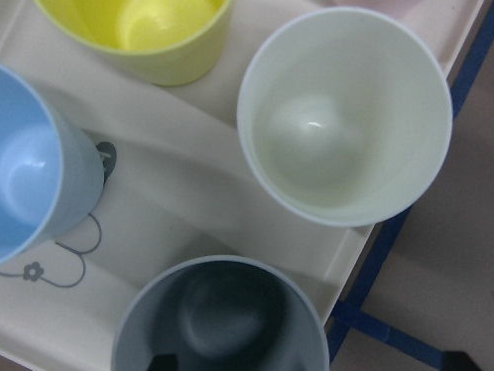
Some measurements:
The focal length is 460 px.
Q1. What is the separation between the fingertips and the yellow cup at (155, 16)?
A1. That's about 7.3 inches.

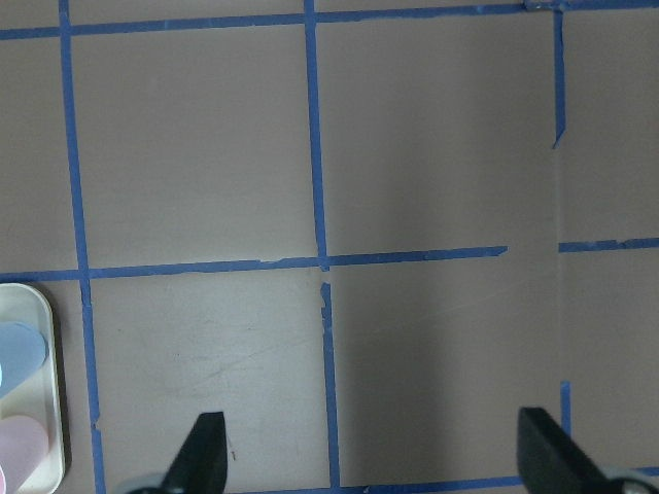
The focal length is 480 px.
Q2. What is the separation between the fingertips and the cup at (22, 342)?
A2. That's about 16.5 inches.

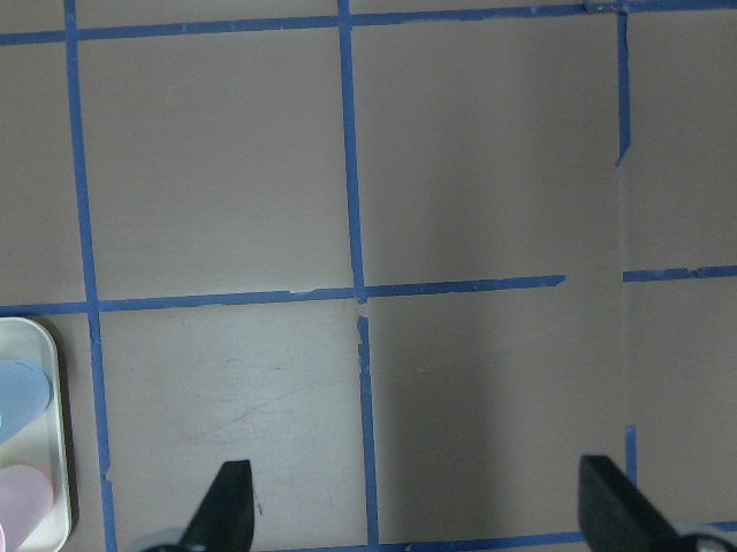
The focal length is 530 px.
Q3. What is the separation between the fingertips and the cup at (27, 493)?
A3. That's about 17.2 inches.

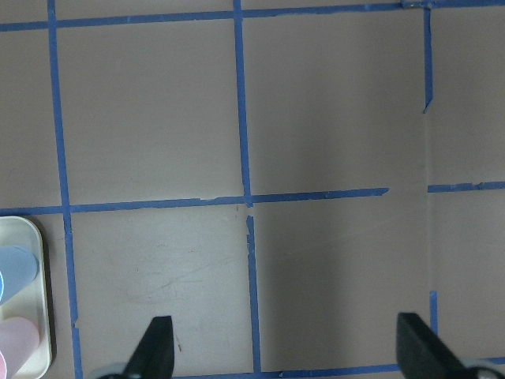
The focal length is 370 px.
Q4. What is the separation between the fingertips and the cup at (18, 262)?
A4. That's about 16.4 inches.

